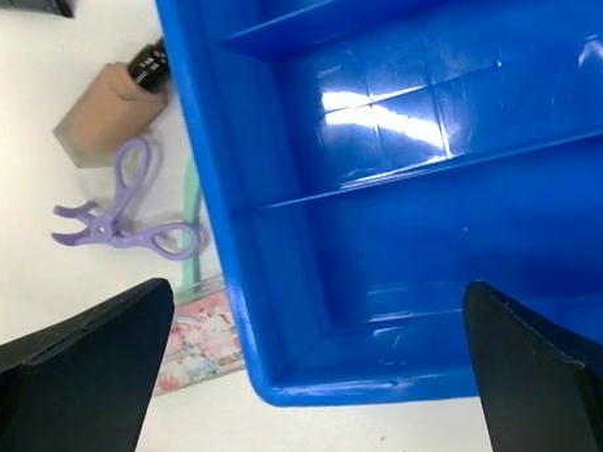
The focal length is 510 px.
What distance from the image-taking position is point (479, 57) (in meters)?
0.251

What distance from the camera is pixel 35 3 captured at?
0.351 meters

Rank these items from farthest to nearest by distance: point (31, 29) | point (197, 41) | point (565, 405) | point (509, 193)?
point (31, 29) → point (509, 193) → point (197, 41) → point (565, 405)

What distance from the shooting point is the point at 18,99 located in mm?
386

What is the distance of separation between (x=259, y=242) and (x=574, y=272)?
159 millimetres

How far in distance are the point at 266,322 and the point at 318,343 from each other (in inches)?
1.96

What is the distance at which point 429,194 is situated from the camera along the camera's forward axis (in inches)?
10.75

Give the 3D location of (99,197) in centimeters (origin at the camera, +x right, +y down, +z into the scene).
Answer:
(-14.2, -2.0, 37.0)

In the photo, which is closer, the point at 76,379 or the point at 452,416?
the point at 76,379

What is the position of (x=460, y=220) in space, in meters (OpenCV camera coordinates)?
(0.085, -0.003, 0.269)

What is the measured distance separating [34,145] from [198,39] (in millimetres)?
213

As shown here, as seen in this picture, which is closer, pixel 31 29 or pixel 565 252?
pixel 565 252

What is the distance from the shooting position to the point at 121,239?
356 mm

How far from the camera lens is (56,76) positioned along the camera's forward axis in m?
0.369

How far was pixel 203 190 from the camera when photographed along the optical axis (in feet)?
0.766

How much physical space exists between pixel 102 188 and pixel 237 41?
0.567 feet

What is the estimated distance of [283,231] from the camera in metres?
0.273

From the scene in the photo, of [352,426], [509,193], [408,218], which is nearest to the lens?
[509,193]

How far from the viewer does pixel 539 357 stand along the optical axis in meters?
0.091

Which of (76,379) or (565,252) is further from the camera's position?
(565,252)

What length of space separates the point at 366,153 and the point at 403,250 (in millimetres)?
58

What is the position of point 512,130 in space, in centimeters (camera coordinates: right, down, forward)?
(10.6, -4.8, 25.1)

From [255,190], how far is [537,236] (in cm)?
14.5
